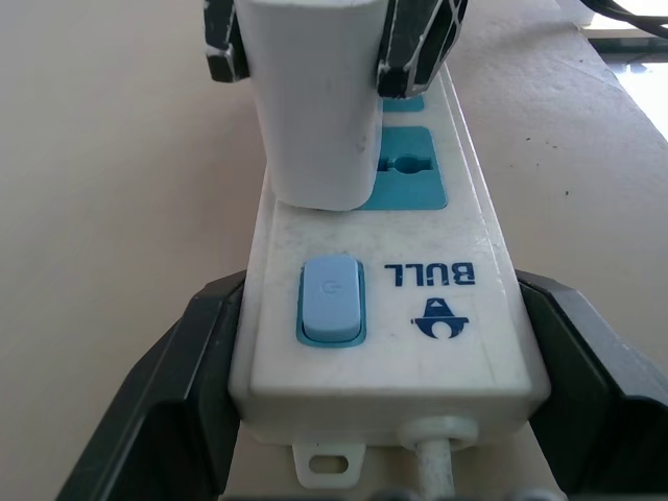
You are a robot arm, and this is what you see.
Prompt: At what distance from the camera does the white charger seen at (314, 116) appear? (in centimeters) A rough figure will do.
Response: About 7 centimeters

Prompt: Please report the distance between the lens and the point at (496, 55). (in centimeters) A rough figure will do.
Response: About 20 centimeters

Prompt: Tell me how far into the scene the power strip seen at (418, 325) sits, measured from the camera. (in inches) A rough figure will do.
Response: About 3 inches

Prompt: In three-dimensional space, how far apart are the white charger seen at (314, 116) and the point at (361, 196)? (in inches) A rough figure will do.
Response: About 1 inch

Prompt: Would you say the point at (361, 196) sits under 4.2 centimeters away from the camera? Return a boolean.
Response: False

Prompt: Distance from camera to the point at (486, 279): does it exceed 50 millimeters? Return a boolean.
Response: True

